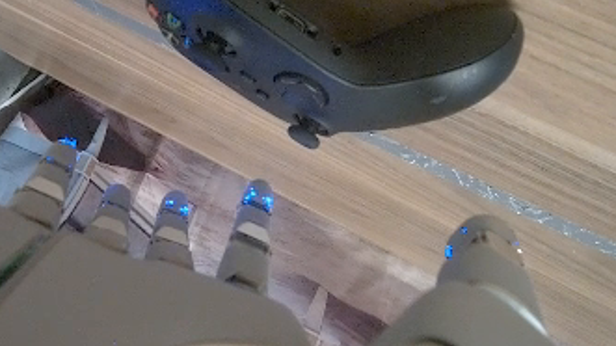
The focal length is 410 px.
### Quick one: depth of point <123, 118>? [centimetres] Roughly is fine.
53 cm

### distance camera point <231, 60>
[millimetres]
174 mm

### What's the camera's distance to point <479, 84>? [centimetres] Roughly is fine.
16 cm

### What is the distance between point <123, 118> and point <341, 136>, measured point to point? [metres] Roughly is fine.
0.35 m

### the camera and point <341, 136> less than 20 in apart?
Yes

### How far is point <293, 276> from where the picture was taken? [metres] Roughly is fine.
0.51 m

